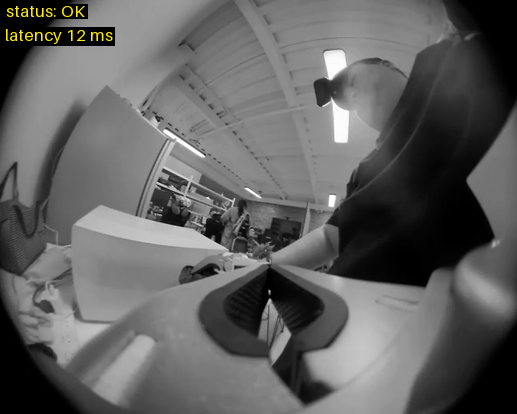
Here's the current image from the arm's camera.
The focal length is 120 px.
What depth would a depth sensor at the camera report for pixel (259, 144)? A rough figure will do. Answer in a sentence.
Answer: Seen from the camera, pixel (259, 144) lies at a depth of 260 cm.
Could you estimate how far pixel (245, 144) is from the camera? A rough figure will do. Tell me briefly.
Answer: By my estimate, pixel (245, 144) is 272 cm from the camera.
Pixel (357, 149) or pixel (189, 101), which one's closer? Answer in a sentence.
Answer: Between pixel (189, 101) and pixel (357, 149), the one more in the foreground is pixel (189, 101).
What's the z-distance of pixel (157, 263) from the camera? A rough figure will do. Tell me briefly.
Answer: The camera depth at pixel (157, 263) is 24 cm.
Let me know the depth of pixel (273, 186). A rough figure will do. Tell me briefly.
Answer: In camera coordinates, pixel (273, 186) has a depth of 413 cm.
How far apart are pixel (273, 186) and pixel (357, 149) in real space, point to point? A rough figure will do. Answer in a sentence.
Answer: Measured in 3D, the distance from pixel (273, 186) to pixel (357, 149) is 273 cm.
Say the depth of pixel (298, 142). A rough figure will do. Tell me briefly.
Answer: The camera depth at pixel (298, 142) is 224 cm.
